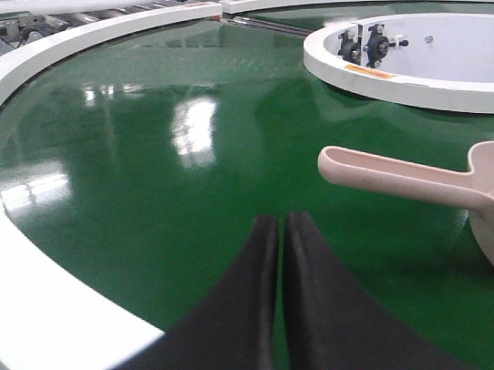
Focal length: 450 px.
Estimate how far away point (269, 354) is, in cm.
6.5
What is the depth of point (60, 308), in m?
0.26
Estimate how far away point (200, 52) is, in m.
0.98
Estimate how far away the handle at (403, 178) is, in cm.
31.8
